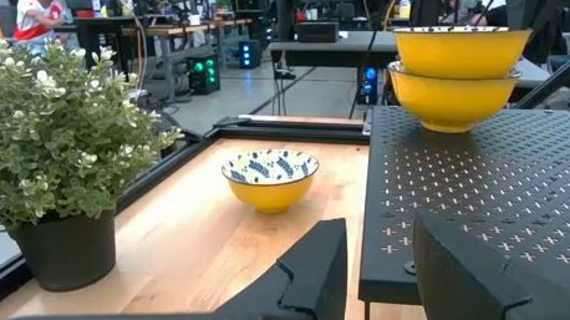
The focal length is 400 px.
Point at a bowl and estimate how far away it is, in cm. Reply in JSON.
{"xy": [269, 187], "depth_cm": 46.5}
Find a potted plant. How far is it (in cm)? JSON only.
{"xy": [49, 142], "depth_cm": 28.9}
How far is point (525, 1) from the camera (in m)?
0.355
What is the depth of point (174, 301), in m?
0.355
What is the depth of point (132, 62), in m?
3.454
